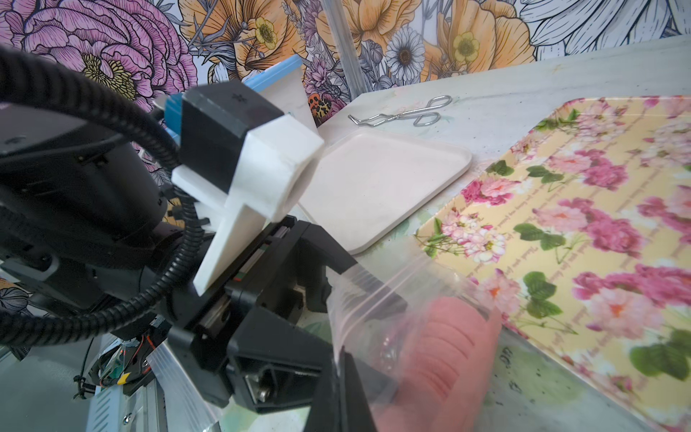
closest to cam between the point at 345,60 and the point at 442,119? -> point at 442,119
How far into the scene is the point at 244,32, counting from the camera, in centimetres? Digits only. -> 61.1
Estimate the real-world distance between the point at 516,211 and the point at 453,95. I need it in centimetres. Digits only. -> 35.9
